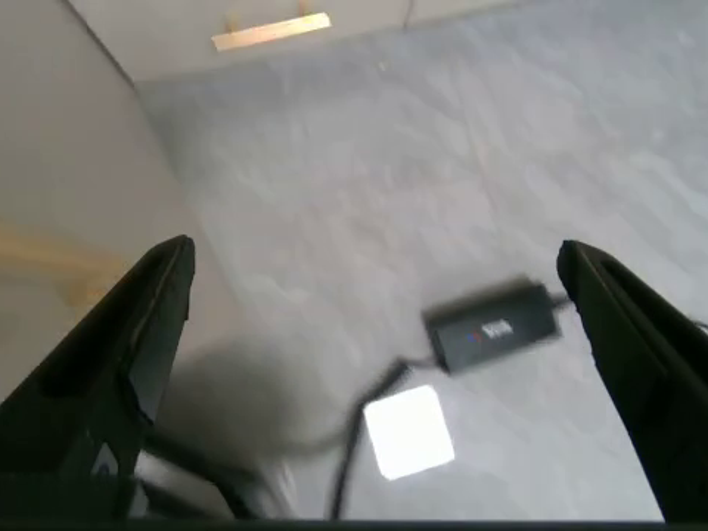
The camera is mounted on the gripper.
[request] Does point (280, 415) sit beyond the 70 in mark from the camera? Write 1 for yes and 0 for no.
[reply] 0
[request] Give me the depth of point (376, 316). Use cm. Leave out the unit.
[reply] 79.4
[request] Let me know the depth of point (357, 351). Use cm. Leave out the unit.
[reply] 78.9
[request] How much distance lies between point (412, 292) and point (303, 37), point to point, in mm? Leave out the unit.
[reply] 425
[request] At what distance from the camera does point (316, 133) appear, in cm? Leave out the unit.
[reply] 80.1
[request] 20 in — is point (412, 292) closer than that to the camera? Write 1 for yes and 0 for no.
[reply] 0
